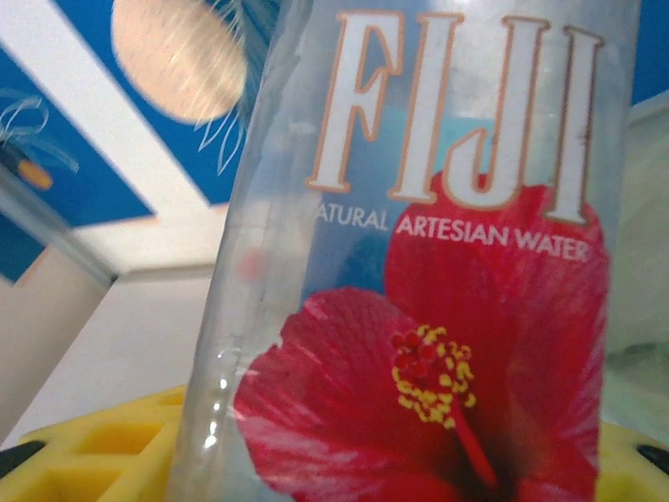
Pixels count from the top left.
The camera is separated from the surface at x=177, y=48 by 0.481m.
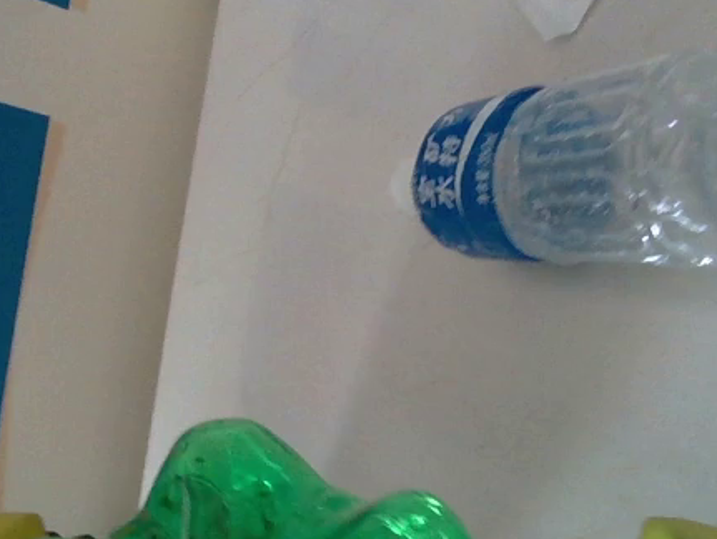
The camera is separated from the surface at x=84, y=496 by 0.634m.
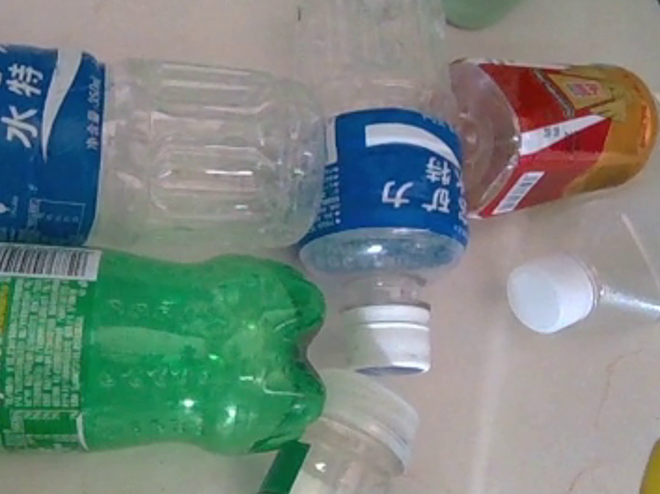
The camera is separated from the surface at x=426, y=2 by 0.286m.
